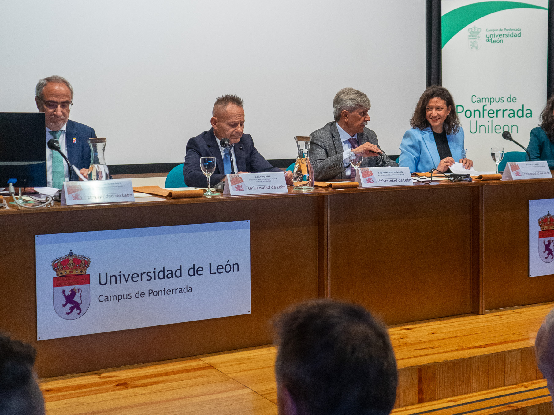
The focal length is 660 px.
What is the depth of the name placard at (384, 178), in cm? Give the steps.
Edge pixels: (355, 178), (411, 176)
Real size across the view ~ 22.0 cm
Size in pixels = sqrt((411 - 355)**2 + (178 - 176)**2) = 56 px
Distance = focal length * real size / size in pixels = 660 * 22.0 / 56 = 259.3 cm
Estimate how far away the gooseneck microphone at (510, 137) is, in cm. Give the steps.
Edge pixels: (502, 133), (531, 158)
Real size across the view ~ 18.4 cm
Size in pixels = sqrt((531 - 502)**2 + (158 - 133)**2) = 38 px
Distance = focal length * real size / size in pixels = 660 * 18.4 / 38 = 319.6 cm
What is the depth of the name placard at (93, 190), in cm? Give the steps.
Edge pixels: (61, 193), (133, 190)
Real size across the view ~ 23.4 cm
Size in pixels = sqrt((133 - 61)**2 + (193 - 190)**2) = 72 px
Distance = focal length * real size / size in pixels = 660 * 23.4 / 72 = 214.5 cm
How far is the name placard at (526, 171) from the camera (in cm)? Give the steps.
Edge pixels: (502, 175), (551, 172)
Real size across the view ~ 21.3 cm
Size in pixels = sqrt((551 - 502)**2 + (175 - 172)**2) = 49 px
Distance = focal length * real size / size in pixels = 660 * 21.3 / 49 = 286.9 cm
